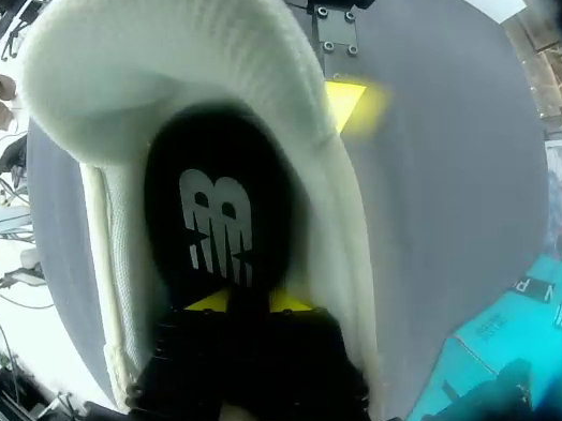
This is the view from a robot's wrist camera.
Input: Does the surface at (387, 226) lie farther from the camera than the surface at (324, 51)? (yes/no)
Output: Yes.
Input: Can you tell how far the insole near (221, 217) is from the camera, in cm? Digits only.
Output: 9
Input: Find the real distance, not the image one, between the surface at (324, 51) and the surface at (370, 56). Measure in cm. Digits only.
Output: 7
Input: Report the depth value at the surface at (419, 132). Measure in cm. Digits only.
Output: 13
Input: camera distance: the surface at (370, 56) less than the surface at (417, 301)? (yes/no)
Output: Yes.
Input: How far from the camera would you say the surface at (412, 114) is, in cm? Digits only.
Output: 13
